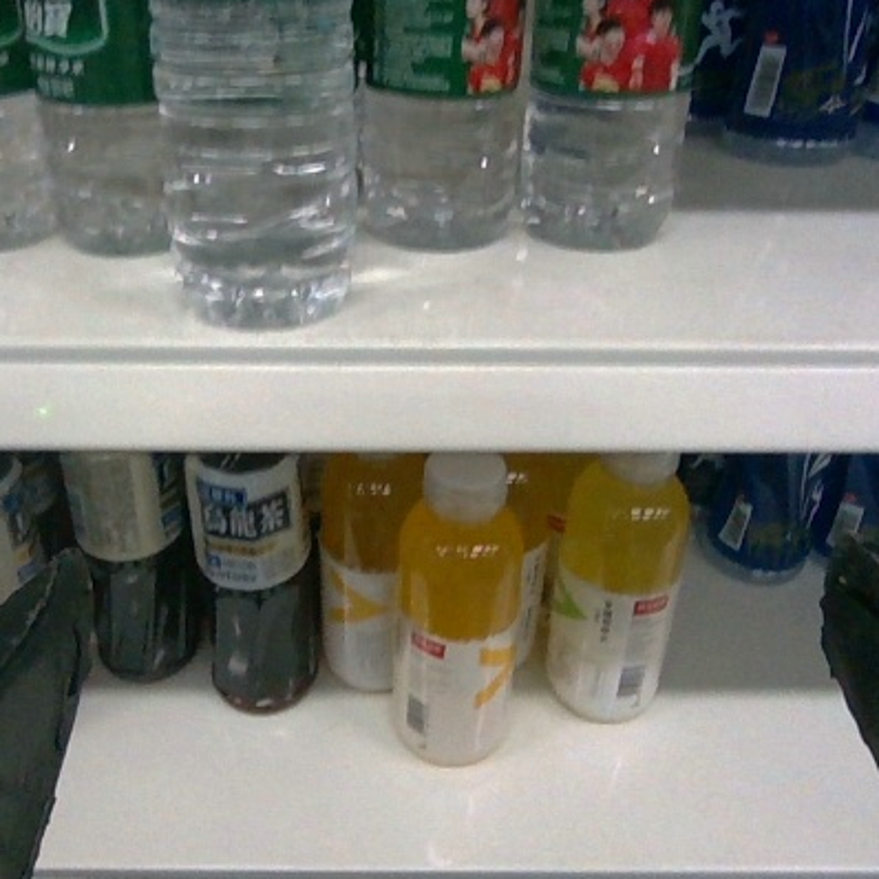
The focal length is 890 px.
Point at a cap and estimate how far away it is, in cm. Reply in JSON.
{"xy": [464, 484], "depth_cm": 41.5}
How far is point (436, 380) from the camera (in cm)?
28.6
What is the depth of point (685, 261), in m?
0.354
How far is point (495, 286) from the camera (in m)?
0.332
